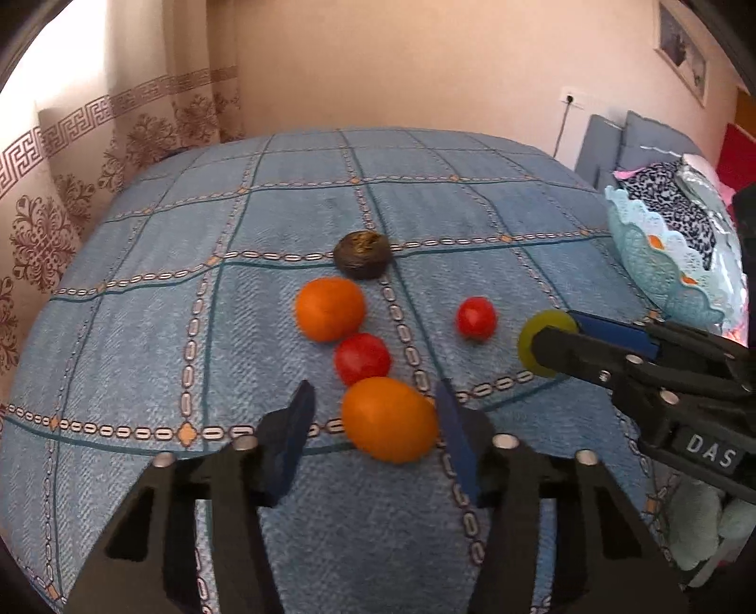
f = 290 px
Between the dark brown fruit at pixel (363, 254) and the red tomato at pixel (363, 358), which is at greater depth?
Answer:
the dark brown fruit
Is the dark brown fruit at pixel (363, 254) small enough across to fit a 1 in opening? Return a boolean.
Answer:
false
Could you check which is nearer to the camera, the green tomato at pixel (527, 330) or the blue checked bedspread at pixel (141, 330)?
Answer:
the green tomato
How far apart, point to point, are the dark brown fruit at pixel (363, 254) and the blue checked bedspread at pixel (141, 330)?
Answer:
164 mm
